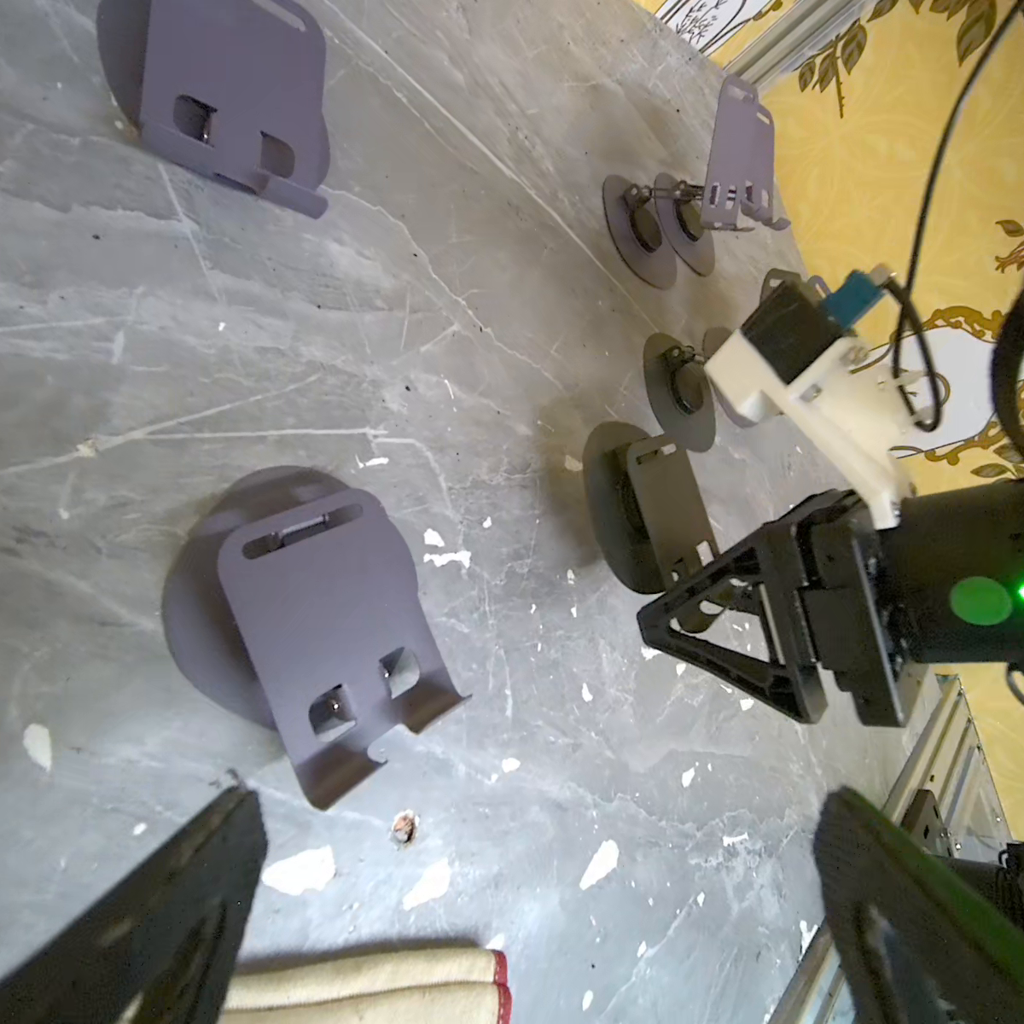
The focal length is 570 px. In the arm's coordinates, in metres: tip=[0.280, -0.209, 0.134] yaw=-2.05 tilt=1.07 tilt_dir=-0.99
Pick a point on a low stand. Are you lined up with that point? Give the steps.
Low stand: pixel (328, 638)
Going straight down, the gripper lands at: (293, 792)
Offset right in the image ≈ 0.004 m
Offset up in the image ≈ 0.043 m
Image right, in the arm's axes = (cos(yaw), sin(yaw)) = (cos(-2.05), sin(-2.05)) = (-0.461, -0.887)
Image up, in the arm's axes = (-sin(yaw), cos(yaw)) = (0.887, -0.461)
Move = offset right × image right + offset up × image up = 0.004 × (-0.461, -0.887) + 0.043 × (0.887, -0.461) = (0.036, -0.023) m
Goal = tip + move = (0.280, -0.209) + (0.036, -0.023) = (0.316, -0.232) m
Distance to move = √(0.036² + (-0.023)²) = 0.043 m
Lined up (within 0.02 m)? 0.043 ≥ 0.02, so no
